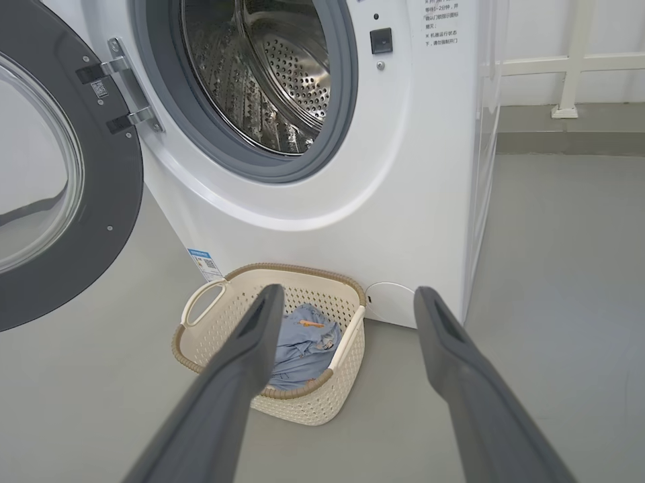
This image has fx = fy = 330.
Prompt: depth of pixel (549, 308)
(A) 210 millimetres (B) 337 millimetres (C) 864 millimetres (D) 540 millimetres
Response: (D)

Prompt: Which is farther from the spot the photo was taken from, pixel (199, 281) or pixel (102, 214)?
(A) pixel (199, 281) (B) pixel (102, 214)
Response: (A)

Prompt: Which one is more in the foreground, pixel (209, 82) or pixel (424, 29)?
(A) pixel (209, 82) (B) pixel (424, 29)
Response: (B)

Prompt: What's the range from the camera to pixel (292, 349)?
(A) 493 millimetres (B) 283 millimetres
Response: (A)

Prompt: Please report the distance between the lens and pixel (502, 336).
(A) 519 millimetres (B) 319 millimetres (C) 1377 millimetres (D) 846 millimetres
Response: (A)

